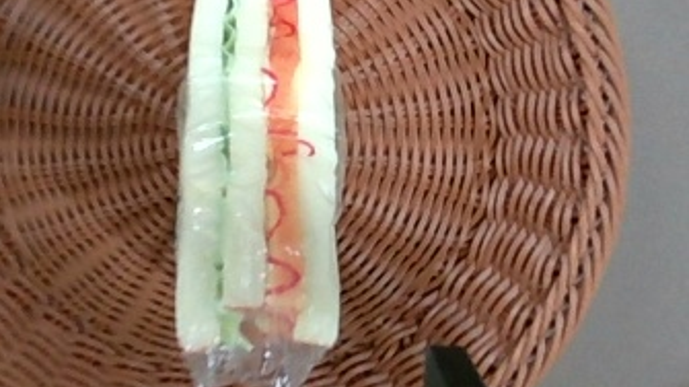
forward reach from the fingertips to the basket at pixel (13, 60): 178mm.
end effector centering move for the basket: Left 87mm, up 41mm.
